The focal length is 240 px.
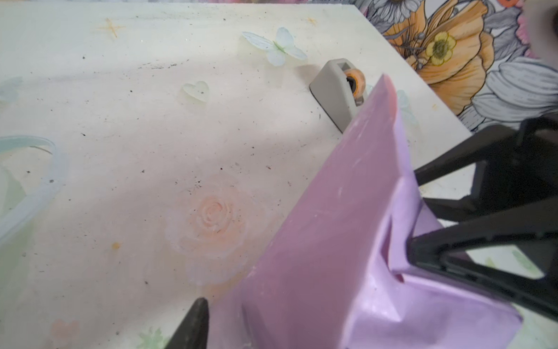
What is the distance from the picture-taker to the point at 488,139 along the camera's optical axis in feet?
0.53

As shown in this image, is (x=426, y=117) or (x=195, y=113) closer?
(x=195, y=113)

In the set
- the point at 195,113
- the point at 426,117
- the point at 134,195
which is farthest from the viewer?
the point at 426,117

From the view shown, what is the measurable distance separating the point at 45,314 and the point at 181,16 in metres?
0.38

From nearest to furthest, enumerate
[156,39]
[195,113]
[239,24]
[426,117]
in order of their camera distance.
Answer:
[195,113], [156,39], [239,24], [426,117]

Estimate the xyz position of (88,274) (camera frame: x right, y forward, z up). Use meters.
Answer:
(-0.150, 0.172, -0.073)

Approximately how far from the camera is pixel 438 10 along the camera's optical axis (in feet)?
1.91

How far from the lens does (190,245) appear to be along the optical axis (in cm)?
21.3

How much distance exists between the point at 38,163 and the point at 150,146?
0.09 m

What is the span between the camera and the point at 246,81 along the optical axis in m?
0.35

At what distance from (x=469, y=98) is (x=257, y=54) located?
20.03 inches

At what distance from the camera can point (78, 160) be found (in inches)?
8.09

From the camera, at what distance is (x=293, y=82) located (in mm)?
389

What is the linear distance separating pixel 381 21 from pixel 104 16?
0.66 m

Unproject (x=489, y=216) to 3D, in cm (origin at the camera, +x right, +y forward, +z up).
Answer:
(9.6, 12.1, -1.8)

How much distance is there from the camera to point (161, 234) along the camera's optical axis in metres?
0.21

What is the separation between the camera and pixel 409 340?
0.12 m

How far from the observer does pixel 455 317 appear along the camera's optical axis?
0.13m

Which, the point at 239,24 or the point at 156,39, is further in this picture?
the point at 239,24

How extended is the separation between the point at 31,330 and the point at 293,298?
0.19 metres

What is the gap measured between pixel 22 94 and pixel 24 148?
62 mm

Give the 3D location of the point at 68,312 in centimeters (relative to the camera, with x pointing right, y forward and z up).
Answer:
(-15.3, 15.7, -9.4)

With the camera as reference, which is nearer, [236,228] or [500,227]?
[500,227]
